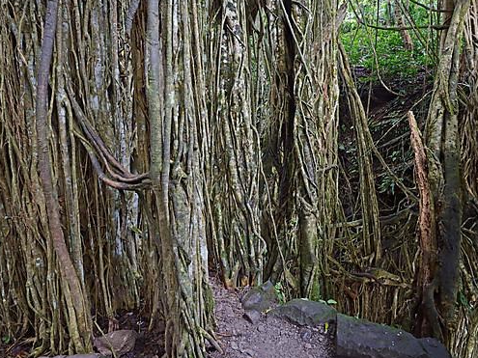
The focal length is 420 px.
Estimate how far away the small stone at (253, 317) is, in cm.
215.8
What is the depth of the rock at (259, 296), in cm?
230.7
